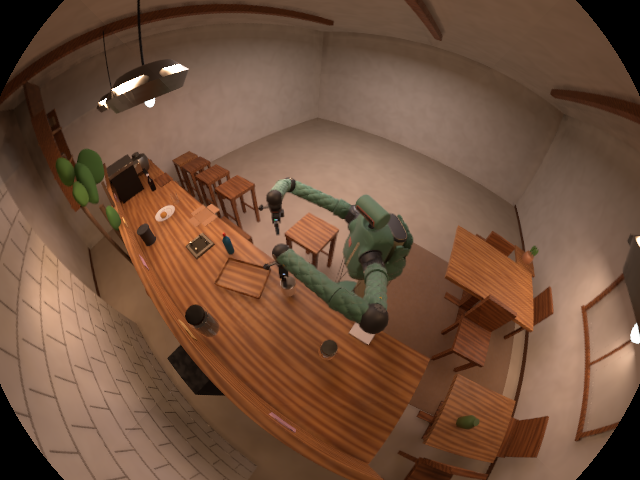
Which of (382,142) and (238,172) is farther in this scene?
(382,142)

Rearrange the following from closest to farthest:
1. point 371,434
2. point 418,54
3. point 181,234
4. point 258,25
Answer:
point 371,434 < point 181,234 < point 258,25 < point 418,54

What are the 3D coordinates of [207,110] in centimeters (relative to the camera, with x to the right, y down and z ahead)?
(-240.3, -276.6, 347.9)

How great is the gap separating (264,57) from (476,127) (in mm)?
5634

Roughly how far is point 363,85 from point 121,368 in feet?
24.674

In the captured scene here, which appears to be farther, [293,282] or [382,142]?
[382,142]

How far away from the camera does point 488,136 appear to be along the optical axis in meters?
3.809

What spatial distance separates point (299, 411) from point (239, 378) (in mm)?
348

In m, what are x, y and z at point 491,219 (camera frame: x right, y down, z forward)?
(3.913, -0.468, 3.701)

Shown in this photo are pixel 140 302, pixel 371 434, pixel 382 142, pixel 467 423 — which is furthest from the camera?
pixel 382 142

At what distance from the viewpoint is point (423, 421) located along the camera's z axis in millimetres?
1440

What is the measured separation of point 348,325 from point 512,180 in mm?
6267

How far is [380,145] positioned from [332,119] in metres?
2.217

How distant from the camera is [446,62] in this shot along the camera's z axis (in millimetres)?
3263

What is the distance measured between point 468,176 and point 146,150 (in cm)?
786.0

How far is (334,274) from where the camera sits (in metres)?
2.616

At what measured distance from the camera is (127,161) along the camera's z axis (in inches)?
61.63

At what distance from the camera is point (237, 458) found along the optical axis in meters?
1.040

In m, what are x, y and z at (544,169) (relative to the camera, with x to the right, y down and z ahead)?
(5.554, -1.744, 2.870)

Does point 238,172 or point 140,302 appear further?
point 238,172

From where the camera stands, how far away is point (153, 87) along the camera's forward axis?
1.594 ft

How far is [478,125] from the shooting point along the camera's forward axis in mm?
3825

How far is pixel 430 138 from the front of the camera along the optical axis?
4.952 meters
